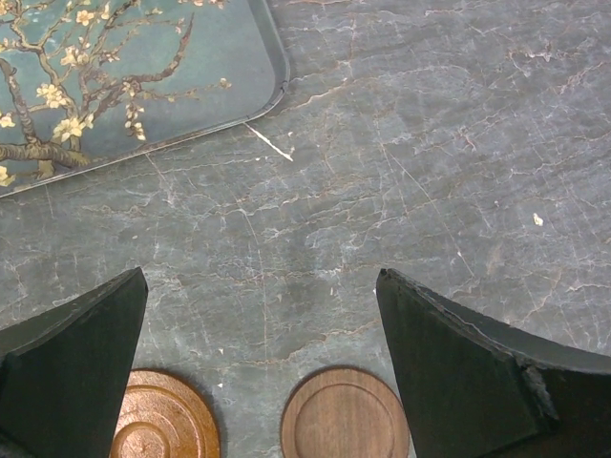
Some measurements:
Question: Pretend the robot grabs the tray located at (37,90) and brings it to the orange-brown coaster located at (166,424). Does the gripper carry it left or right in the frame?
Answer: Right

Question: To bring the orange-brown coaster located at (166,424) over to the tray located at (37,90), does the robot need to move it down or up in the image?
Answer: Up

